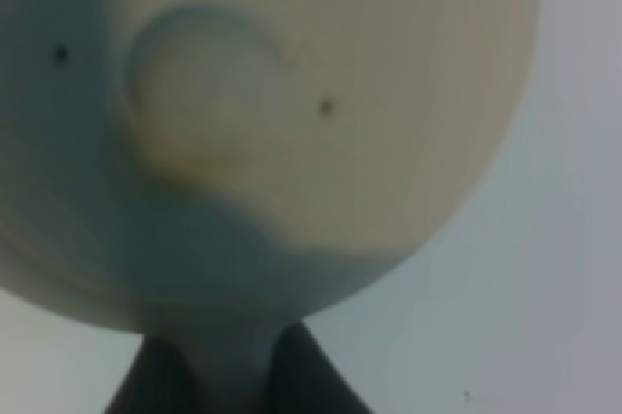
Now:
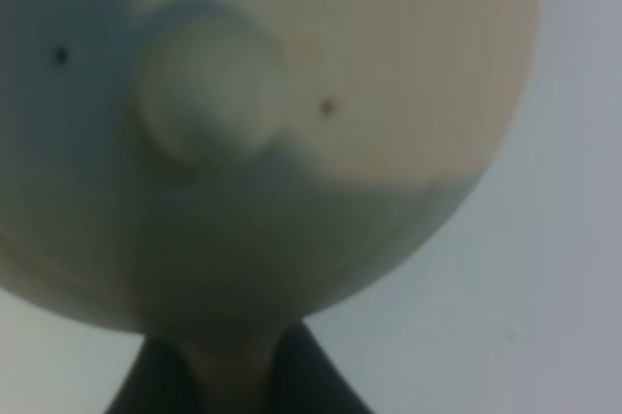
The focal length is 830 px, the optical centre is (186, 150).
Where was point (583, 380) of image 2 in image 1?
out of view
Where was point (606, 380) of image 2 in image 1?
out of view
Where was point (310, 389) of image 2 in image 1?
on the gripper
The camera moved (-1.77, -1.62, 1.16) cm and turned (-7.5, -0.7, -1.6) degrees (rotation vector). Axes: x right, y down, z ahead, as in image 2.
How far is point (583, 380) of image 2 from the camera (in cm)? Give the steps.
Match in image 1: out of view, so can't triangulate
Depth by eye ≈ 33.8 cm
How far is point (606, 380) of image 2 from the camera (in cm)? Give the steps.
Match in image 1: out of view, so can't triangulate
Depth by eye ≈ 33.7 cm
